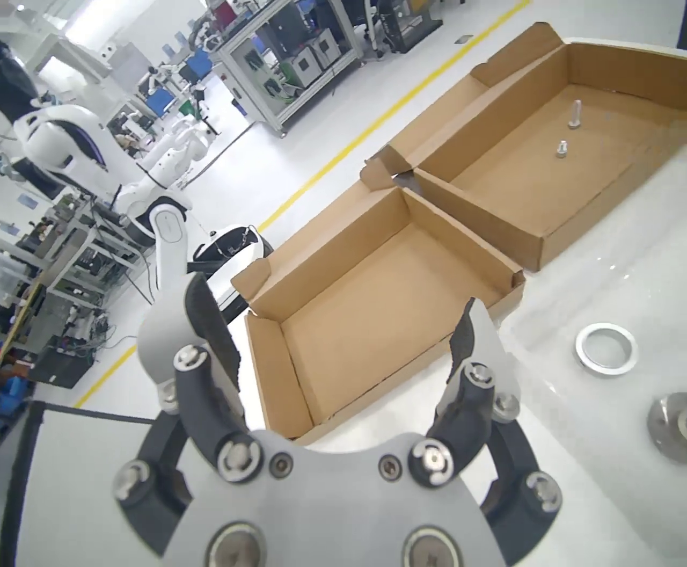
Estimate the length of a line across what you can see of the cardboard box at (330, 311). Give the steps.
Actual size ≈ 32.2 cm
Edges: (254, 364), (459, 223)
Size in pixels = √((459 - 254)² + (364 - 223)²) = 249 px
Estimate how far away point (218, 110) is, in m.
4.375
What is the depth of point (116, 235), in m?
3.096
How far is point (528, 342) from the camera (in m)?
0.261
